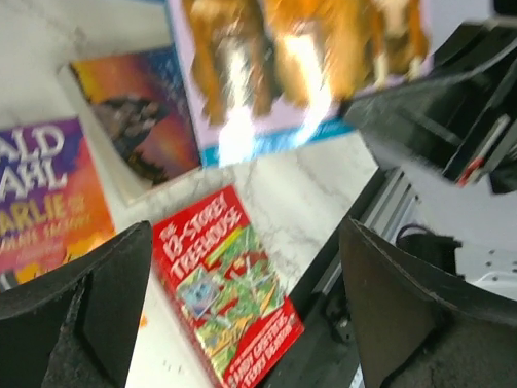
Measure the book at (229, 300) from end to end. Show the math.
Real size: about 19.6 cm
Opposite edges: (184, 209), (265, 373)
Size in the image = sqrt((265 - 184)^2 + (373 - 209)^2) = 183 px
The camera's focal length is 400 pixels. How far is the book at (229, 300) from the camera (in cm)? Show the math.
Distance = focal length * real size / size in the image = 400 * 19.6 / 183 = 42.8 cm
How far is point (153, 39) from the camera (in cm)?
48.5
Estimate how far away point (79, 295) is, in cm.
8.6
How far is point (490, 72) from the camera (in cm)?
24.5
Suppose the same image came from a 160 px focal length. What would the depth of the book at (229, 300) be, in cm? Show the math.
Distance = focal length * real size / size in the image = 160 * 19.6 / 183 = 17.1 cm
